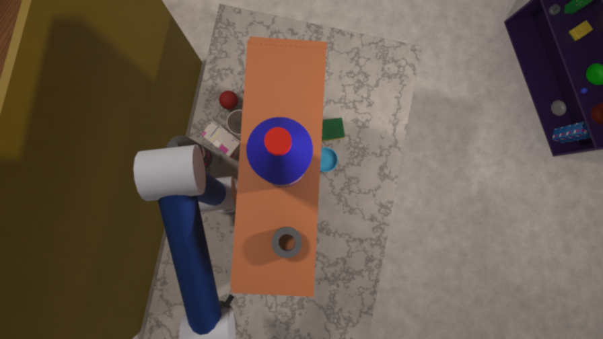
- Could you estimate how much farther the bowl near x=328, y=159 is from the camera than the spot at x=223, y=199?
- It's 0.26 meters deeper.
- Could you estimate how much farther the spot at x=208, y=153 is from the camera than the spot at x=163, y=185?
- It's 0.60 meters deeper.
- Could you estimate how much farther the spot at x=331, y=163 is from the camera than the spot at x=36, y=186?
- It's 0.37 meters deeper.
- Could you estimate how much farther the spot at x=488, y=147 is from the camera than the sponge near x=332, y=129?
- It's 0.83 meters deeper.
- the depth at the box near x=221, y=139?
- Depth: 1.25 meters.
